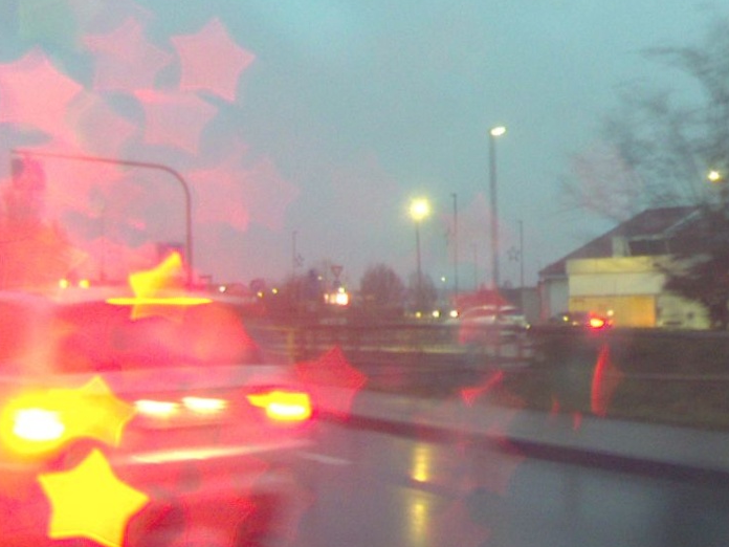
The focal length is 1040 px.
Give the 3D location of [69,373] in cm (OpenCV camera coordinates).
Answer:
(-147, 50, 564)

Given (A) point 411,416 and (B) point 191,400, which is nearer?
(B) point 191,400

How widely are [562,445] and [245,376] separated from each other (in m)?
5.81

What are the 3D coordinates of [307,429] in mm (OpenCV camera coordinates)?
(-307, 874, 6138)

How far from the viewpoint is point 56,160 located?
104ft

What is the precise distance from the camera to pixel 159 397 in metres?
5.78

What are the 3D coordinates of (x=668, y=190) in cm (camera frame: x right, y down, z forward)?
(582, -156, 1937)

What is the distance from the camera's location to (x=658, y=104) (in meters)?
20.3

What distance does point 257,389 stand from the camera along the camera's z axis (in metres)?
5.89

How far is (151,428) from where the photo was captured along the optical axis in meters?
5.72

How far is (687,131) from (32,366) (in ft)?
53.0

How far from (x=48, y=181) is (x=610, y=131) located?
17.7 m

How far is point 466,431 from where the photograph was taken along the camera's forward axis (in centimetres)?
1285

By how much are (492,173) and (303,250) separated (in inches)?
1404

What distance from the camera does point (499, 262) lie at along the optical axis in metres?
28.3

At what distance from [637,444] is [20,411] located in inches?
278

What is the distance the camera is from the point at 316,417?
20.0 feet

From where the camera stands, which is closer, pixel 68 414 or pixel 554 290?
pixel 68 414

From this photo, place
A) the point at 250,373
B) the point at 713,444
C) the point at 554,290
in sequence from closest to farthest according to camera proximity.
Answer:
1. the point at 250,373
2. the point at 713,444
3. the point at 554,290

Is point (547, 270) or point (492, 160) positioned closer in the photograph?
point (492, 160)

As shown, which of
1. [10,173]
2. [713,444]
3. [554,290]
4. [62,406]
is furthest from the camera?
[554,290]

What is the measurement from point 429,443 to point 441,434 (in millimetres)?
207

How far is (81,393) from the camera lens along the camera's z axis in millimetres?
5623
